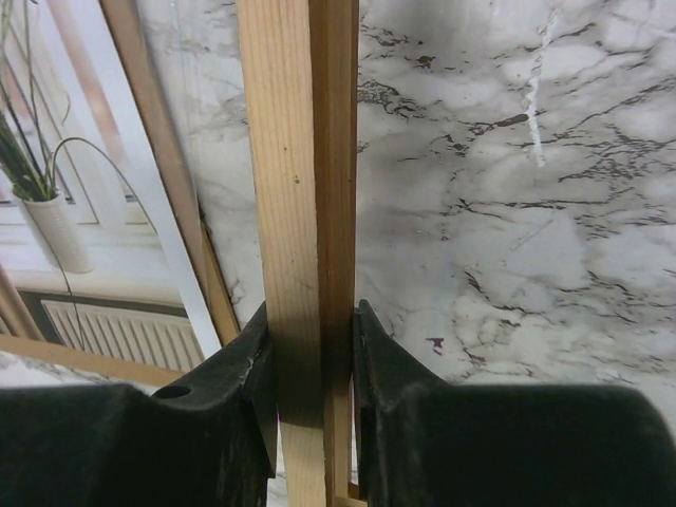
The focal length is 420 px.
Compared with pixel (425,230), pixel (97,125) is farther from the lens by four centimetres.
Relative to the camera, pixel (181,118) sits at a depth of seventeen centimetres.
Of pixel (196,33) and pixel (534,179), the more distant from the viewpoint is pixel (196,33).
The vector from pixel (425,230) to pixel (451,373) has a length of seven centimetres.
